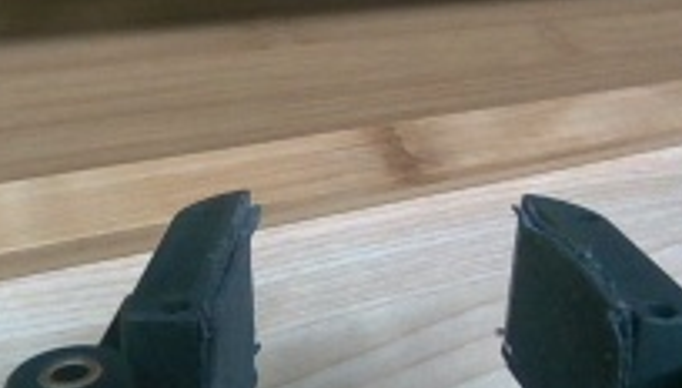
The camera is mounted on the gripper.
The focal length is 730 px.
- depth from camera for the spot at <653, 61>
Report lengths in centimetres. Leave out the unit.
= 26.4
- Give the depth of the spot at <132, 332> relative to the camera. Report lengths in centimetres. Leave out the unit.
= 7.3
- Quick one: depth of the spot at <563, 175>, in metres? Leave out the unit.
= 0.219
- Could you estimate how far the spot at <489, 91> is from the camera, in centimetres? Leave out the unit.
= 23.2
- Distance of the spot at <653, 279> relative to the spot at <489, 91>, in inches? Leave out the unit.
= 6.2
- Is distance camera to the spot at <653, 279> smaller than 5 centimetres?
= No.
